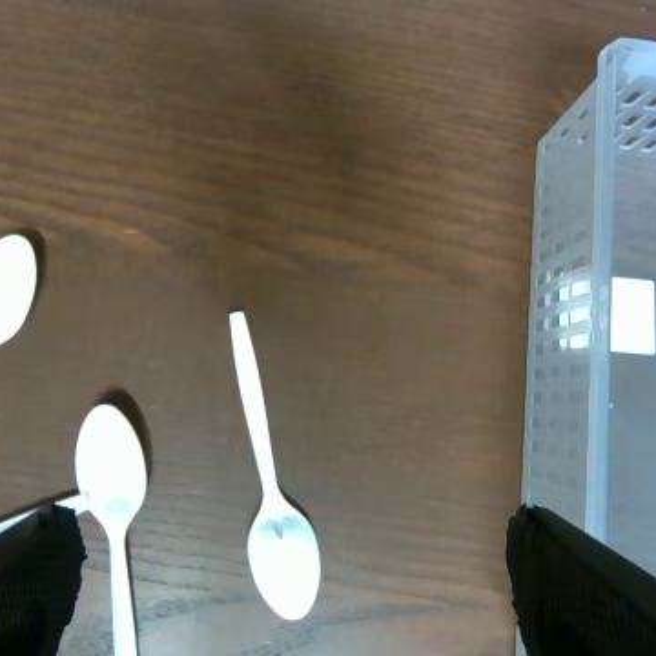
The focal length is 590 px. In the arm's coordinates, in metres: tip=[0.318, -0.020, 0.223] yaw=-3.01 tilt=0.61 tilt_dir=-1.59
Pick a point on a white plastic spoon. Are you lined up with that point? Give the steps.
White plastic spoon: pixel (108, 452)
Where the gripper would land if lowered vertically: (240, 452)
Error right in the picture: about -0.070 m
Error up in the picture: about 0.000 m
Picture right, in the arm's axes = (cos(yaw), sin(yaw)) = (cos(-3.01), sin(-3.01)) = (-0.991, -0.131)
Picture up, in the arm's axes = (-sin(yaw), cos(yaw)) = (0.131, -0.991)
Move = error right * picture right + error up * picture up = -0.070 * (-0.991, -0.131) + 0.000 * (0.131, -0.991) = (0.069, 0.009) m
Target = tip + move = (0.318, -0.020) + (0.069, 0.009) = (0.387, -0.011) m
Length of the move = sqrt(0.069^2 + 0.009^2) = 0.070 m
Lined up (within 0.02 m)? 0.070 >= 0.02, so no
